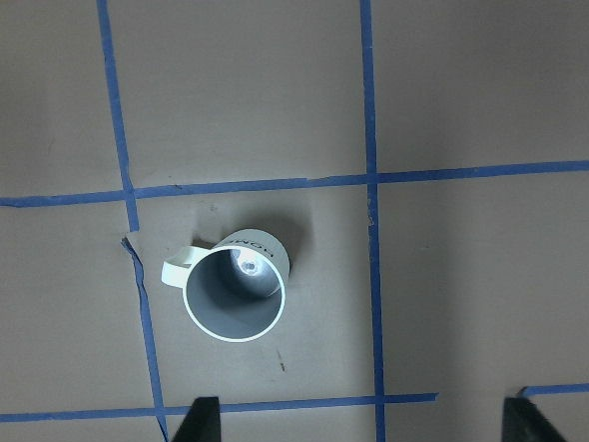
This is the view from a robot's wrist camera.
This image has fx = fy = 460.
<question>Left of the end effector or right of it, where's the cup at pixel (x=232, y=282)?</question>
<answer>left</answer>
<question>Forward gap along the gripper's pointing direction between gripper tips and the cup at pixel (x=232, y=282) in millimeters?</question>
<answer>310</answer>
